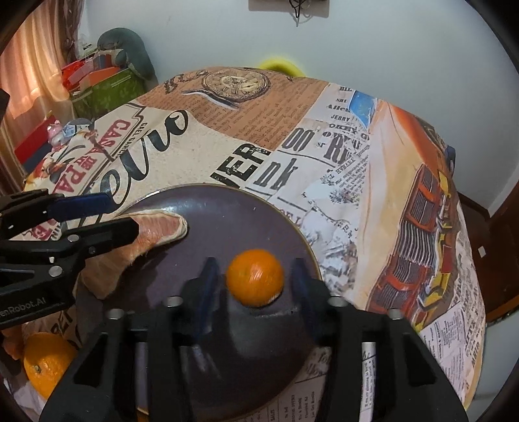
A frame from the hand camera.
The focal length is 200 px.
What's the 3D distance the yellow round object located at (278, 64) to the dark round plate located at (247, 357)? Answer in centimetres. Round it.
116 centimeters
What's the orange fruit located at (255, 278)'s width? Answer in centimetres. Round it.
3 centimeters
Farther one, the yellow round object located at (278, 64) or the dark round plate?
the yellow round object
